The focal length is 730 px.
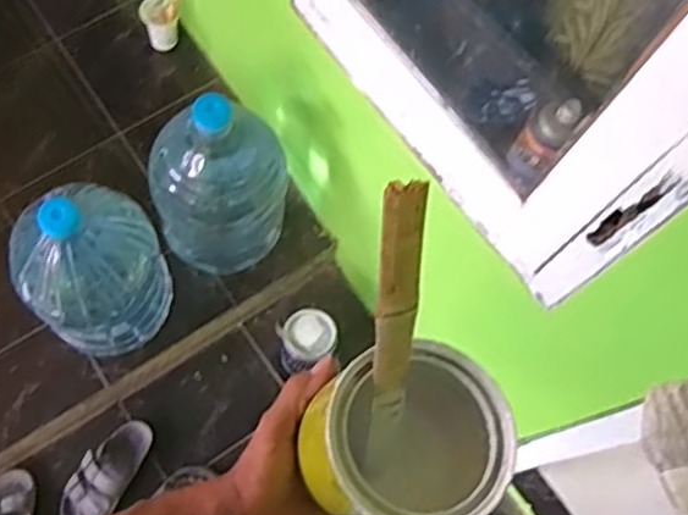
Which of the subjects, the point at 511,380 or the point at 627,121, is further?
the point at 511,380

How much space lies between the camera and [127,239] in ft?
3.700

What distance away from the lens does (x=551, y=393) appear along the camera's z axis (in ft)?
3.949

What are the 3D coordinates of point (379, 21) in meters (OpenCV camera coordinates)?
(0.043, -0.307, 0.964)

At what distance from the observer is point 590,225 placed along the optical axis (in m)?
0.824

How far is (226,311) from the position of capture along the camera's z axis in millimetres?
1467

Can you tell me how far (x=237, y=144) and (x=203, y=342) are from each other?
1.589 feet

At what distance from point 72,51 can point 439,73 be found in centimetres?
109.0

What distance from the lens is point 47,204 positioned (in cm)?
101.4

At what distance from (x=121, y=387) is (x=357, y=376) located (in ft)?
3.672

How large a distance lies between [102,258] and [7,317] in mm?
452

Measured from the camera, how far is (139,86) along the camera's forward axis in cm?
165.7

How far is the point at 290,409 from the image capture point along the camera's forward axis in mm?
491

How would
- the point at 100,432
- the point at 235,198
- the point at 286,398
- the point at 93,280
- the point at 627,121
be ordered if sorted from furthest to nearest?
the point at 100,432 > the point at 235,198 > the point at 93,280 > the point at 627,121 > the point at 286,398

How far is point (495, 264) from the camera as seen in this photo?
1.250 metres

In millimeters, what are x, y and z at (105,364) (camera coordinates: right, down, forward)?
(-478, 215, 1415)

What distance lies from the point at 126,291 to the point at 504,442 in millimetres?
848

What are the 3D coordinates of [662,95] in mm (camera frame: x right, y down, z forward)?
(261, -135, 655)

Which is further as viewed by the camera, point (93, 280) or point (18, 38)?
point (18, 38)

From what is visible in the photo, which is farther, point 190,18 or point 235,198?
point 190,18

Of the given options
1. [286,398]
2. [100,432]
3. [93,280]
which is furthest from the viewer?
[100,432]

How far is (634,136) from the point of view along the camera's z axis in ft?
2.312

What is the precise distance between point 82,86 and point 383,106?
2.959 ft
